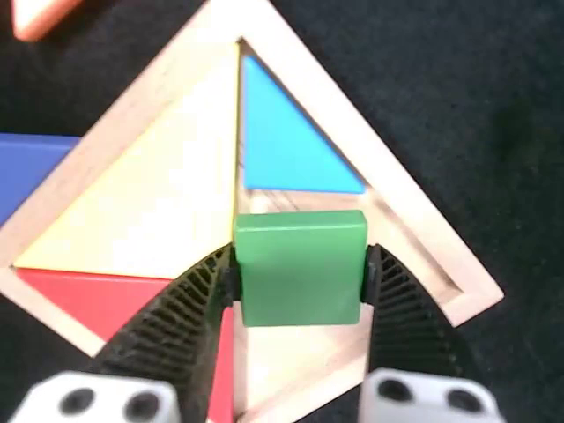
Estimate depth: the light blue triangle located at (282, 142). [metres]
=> 0.113 m.
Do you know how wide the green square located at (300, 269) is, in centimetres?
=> 3.6 cm.
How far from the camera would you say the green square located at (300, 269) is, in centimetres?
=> 11.7 cm.
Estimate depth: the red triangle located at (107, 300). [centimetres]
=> 13.2 cm.
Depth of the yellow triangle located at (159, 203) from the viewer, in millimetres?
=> 119 mm.
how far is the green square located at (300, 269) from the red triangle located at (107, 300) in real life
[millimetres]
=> 66 mm.
